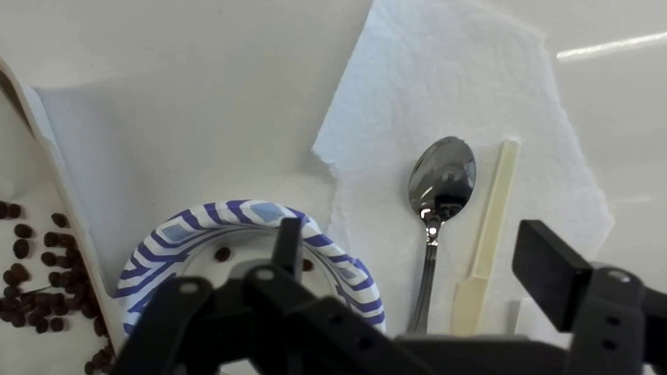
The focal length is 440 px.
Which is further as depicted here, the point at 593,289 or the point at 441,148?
the point at 441,148

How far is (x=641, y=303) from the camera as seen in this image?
0.357 feet

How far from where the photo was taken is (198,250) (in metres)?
0.262

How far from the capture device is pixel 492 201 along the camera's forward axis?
252mm

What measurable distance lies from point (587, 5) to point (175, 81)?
0.218 meters

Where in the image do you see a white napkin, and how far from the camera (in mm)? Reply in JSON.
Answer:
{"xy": [467, 87], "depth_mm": 238}

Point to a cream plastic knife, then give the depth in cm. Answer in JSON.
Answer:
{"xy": [487, 232], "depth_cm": 25.7}

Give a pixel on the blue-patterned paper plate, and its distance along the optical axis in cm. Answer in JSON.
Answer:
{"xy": [177, 232], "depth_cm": 22.9}

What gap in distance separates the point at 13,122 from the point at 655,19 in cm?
34.4

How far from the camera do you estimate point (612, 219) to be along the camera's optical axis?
252 mm

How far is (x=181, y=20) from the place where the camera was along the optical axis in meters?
0.236

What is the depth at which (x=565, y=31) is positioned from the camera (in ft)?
0.753

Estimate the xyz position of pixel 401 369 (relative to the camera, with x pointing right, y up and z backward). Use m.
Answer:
(0.012, -0.031, -0.075)

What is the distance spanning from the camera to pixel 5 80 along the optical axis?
23.7 centimetres

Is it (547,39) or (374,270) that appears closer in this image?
(547,39)

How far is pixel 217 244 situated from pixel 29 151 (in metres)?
0.118

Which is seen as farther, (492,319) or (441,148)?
(492,319)

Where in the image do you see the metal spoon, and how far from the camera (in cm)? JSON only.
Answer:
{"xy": [442, 178], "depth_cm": 22.6}

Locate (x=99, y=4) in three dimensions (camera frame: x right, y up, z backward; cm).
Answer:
(-12.5, 9.8, -23.6)

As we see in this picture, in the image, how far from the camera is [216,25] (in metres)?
0.236

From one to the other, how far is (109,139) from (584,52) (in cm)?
26.3
